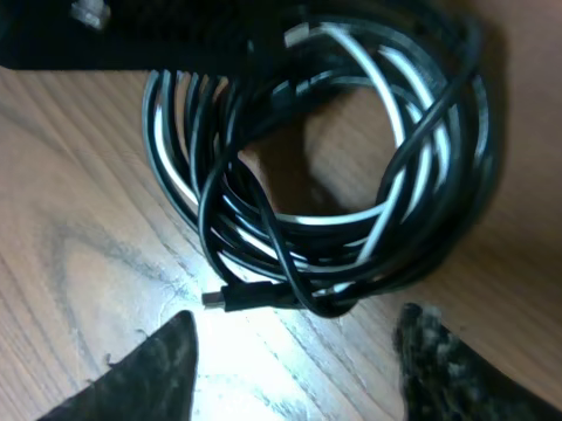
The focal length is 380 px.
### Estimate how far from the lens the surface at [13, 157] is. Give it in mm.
216 millimetres

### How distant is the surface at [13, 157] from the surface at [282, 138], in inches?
6.3 inches

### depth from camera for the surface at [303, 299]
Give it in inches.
4.7 inches

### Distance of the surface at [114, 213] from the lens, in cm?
19.2 centimetres

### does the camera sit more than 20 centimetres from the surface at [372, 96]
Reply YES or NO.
NO

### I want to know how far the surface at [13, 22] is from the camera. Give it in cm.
6.7 centimetres

